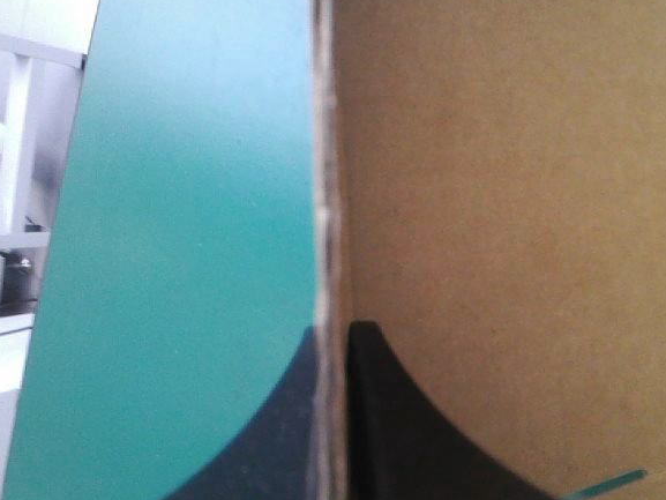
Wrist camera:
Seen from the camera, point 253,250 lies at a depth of 38 cm.
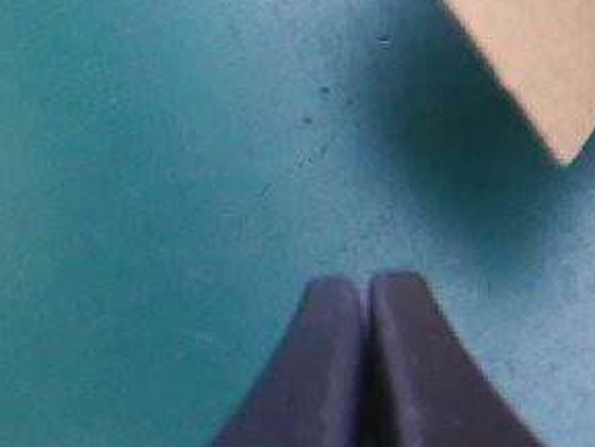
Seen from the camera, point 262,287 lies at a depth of 37 cm.
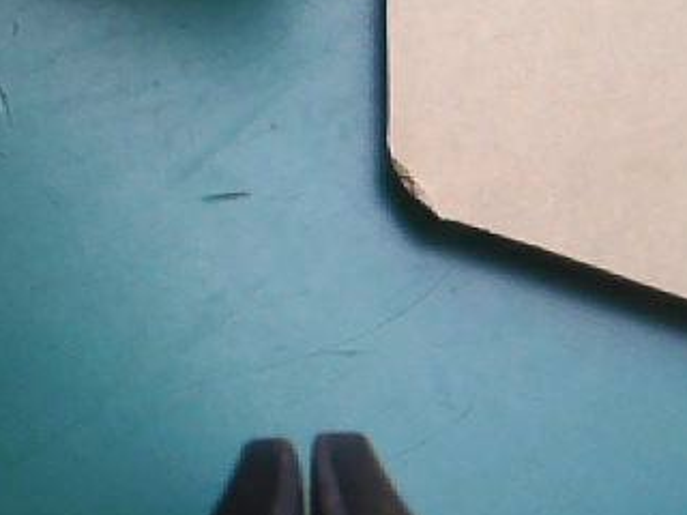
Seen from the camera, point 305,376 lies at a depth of 21 cm.
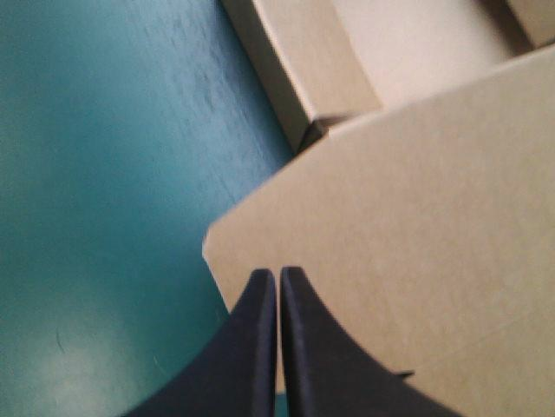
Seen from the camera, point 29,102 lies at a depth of 36 cm.
